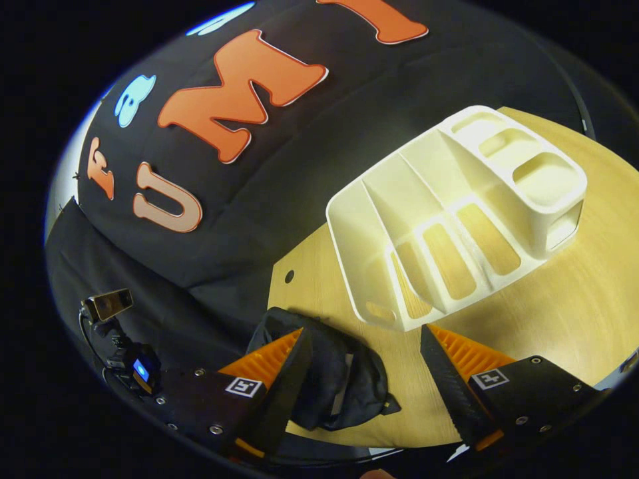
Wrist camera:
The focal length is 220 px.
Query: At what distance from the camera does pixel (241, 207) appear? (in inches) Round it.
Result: Pixel (241, 207) sits about 25 in away.
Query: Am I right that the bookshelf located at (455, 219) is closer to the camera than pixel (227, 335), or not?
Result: yep
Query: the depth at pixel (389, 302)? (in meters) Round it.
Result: 0.32 m, roughly.
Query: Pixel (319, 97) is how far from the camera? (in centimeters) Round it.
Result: Estimated at 38 cm.
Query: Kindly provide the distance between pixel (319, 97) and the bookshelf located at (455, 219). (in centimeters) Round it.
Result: Roughly 42 cm in a straight line.
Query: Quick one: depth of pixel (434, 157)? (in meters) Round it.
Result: About 0.29 m.
